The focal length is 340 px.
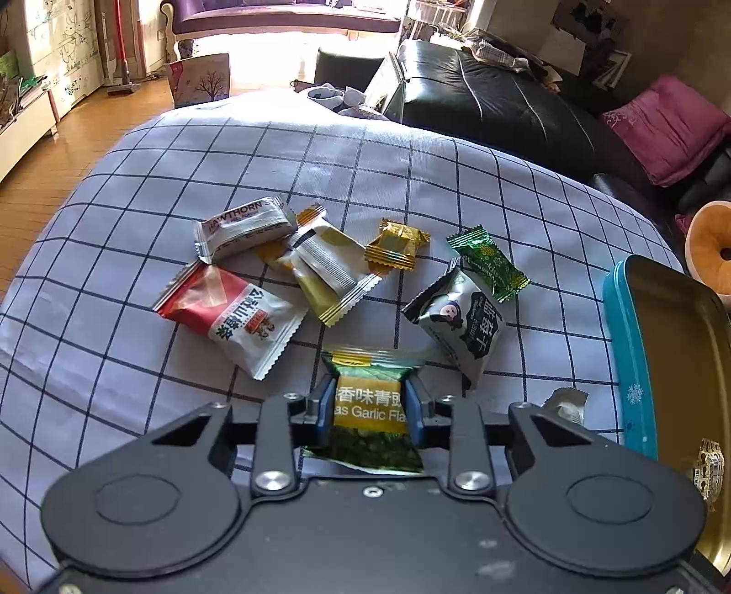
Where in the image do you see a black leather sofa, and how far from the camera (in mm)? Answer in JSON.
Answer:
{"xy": [502, 105], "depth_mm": 1007}

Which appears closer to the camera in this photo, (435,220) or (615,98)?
(435,220)

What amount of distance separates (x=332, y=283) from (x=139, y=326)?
0.117m

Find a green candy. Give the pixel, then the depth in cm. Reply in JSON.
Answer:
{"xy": [489, 262], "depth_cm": 21.0}

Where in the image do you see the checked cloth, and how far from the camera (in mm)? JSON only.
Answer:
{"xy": [136, 182], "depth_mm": 212}

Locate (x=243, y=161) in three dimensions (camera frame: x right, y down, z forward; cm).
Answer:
(-10.3, -10.6, 23.7)

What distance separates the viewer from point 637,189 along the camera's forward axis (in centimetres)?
96.5

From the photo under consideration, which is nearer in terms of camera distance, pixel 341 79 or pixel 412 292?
pixel 412 292

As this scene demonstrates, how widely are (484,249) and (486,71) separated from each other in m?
1.489

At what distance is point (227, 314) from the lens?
166mm

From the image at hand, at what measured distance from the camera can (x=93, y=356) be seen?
14.4 cm

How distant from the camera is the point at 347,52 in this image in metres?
1.296

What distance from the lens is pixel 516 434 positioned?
8.2 cm

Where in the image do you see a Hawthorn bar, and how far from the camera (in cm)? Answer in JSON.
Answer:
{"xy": [244, 225], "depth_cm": 19.3}

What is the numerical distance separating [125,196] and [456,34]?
82.43 inches

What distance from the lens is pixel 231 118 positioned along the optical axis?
0.261m

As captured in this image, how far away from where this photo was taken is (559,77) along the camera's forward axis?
4.299 ft

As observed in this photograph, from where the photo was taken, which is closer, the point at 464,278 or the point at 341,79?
the point at 464,278

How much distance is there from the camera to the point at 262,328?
169 mm

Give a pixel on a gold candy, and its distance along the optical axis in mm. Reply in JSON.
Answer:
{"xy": [396, 246], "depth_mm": 194}

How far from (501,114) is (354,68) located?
2.467ft

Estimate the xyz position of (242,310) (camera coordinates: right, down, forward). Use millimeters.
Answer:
(-70, 7, 170)
